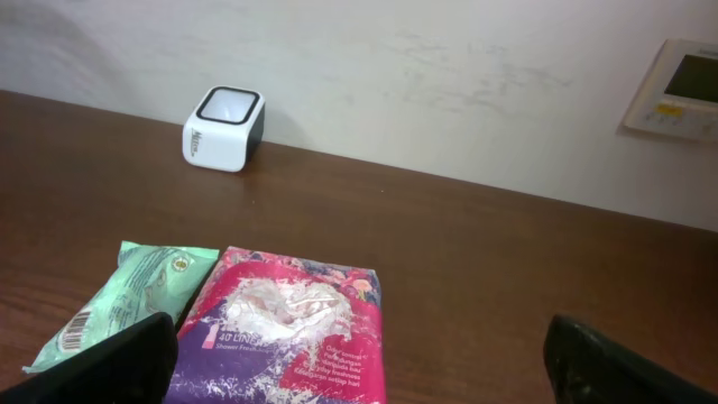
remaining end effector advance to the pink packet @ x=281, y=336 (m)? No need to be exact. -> It's 0.09 m.
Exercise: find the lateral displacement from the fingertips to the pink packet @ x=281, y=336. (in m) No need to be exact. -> 0.05 m to the left or so.
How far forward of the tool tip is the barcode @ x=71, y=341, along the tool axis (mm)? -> About 97 mm along the axis.
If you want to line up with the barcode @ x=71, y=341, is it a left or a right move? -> The answer is left.
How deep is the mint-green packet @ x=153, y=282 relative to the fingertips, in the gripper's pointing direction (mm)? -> Around 145 mm forward.
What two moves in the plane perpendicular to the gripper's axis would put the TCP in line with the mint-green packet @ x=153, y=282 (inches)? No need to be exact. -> The alignment correction needed for the mint-green packet @ x=153, y=282 in the gripper frame is 6 in to the left and 4 in down.
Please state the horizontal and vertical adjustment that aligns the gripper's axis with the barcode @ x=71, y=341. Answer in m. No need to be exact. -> The in-plane displacement from the gripper axis to the barcode @ x=71, y=341 amounts to 0.18 m to the left and 0.10 m down.
